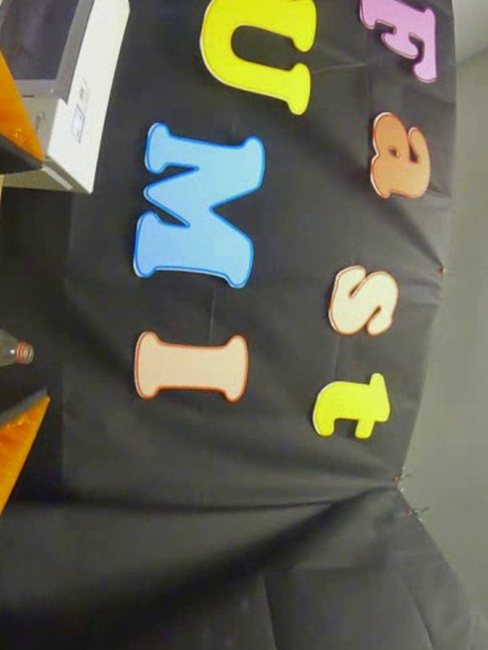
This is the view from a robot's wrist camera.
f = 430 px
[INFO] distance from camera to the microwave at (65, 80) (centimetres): 43.1
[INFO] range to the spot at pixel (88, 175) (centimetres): 68.6
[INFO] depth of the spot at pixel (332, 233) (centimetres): 102.8
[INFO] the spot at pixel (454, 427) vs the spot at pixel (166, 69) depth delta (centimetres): 144.6
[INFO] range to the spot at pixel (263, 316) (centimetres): 102.0
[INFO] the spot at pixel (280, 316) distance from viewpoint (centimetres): 103.4
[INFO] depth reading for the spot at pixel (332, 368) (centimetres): 111.3
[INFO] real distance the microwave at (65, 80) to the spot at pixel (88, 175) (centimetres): 26.7
